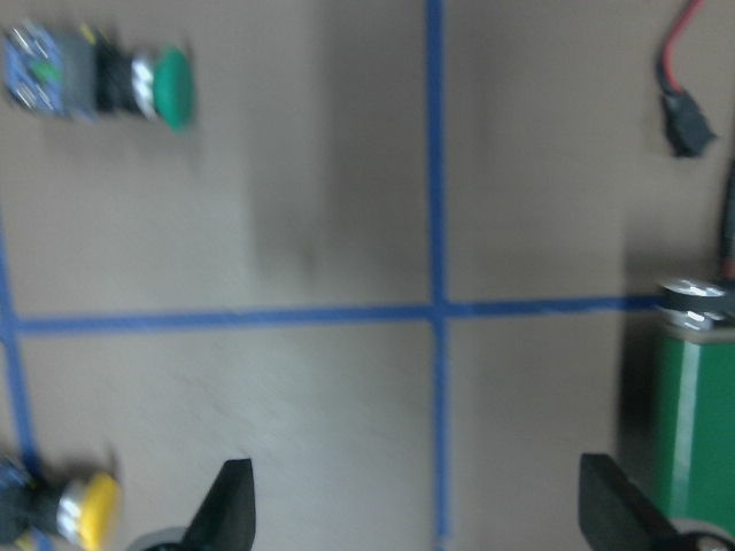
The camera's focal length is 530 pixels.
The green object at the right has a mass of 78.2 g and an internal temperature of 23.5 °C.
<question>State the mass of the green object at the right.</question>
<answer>The green object at the right has a mass of 78.2 g.</answer>
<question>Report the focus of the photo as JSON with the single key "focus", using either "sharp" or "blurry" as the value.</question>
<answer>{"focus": "blurry"}</answer>
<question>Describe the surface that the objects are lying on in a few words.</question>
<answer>Plain beige-grey surface with blue lines</answer>
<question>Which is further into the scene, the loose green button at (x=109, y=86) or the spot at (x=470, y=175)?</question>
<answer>Looking at the loose green button at (x=109, y=86) and the spot at (x=470, y=175), the one further back is the spot at (x=470, y=175).</answer>
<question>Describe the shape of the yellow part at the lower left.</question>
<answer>It is a rounded, disc-like cap seen from the side.</answer>
